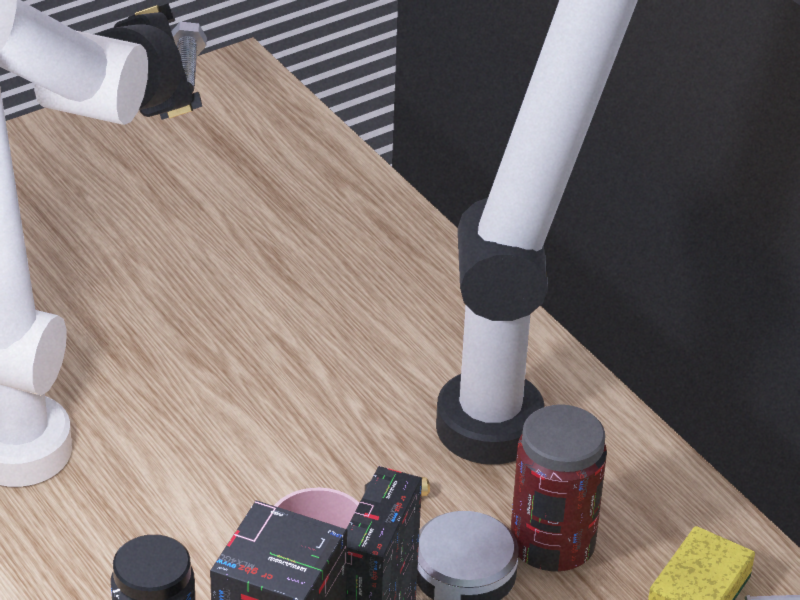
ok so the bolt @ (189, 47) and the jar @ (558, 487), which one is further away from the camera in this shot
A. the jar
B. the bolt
B. the bolt
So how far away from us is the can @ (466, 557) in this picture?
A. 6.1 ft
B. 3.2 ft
A. 6.1 ft
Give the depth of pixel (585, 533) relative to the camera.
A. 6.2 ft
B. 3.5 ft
A. 6.2 ft
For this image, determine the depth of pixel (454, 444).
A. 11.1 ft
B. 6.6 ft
B. 6.6 ft
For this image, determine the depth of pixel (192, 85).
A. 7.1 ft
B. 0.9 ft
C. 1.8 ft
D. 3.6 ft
A. 7.1 ft
